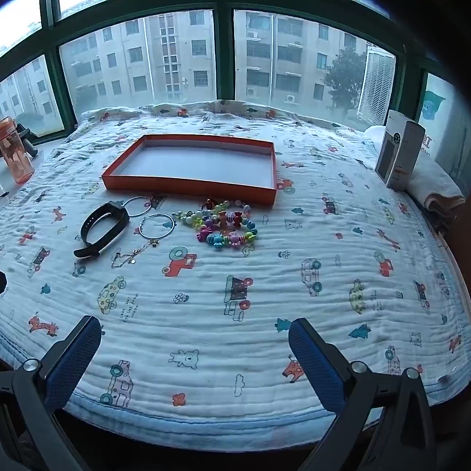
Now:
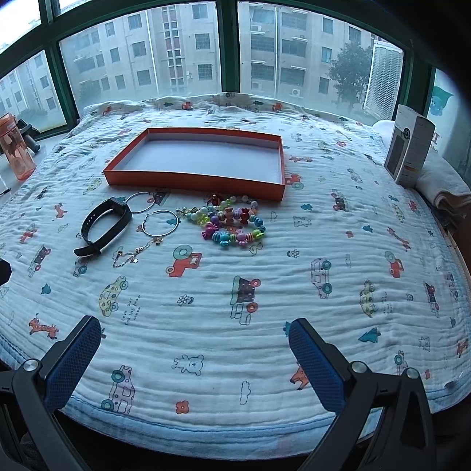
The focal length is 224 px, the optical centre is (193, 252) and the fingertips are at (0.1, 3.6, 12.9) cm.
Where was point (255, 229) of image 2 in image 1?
[247, 232]
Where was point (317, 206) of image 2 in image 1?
[307, 210]
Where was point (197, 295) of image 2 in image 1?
[193, 293]
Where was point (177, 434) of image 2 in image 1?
[175, 426]
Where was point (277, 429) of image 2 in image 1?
[271, 420]
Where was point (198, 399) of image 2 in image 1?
[194, 391]
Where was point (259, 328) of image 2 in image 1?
[252, 324]
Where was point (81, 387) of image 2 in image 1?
[81, 382]
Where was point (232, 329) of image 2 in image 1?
[226, 325]
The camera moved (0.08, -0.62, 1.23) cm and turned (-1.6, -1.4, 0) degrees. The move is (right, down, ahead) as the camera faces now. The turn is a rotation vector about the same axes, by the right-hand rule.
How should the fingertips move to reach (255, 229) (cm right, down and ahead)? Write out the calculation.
In image 1: (247, 232)
Lens distortion: small
With the camera's turn undone = (247, 232) rotated by (1.6, 1.4, 0) degrees = (253, 226)
Parallax in y = 226 − 229 = -3 px, too small to triangulate
Depth by eye ≈ 27.6 cm
Right of the camera ≈ 7.8 cm
Down from the camera ≈ -2.8 cm
Offset = (right, down, depth) − fingertips = (7.8, -2.8, 27.6) − (0.1, 3.6, 12.9) = (7.7, -6.4, 14.7) cm
If I closed now, would that point be between the fingertips? no
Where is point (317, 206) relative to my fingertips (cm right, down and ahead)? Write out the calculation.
In image 1: (307, 210)
Lens distortion: too large to triangulate
Depth by eye ≈ 29.5 cm
Right of the camera ≈ 18.5 cm
Down from the camera ≈ -6.8 cm
Offset = (right, down, depth) − fingertips = (18.5, -6.8, 29.5) − (0.1, 3.6, 12.9) = (18.4, -10.4, 16.6) cm
If I closed now, would that point be between the fingertips? no
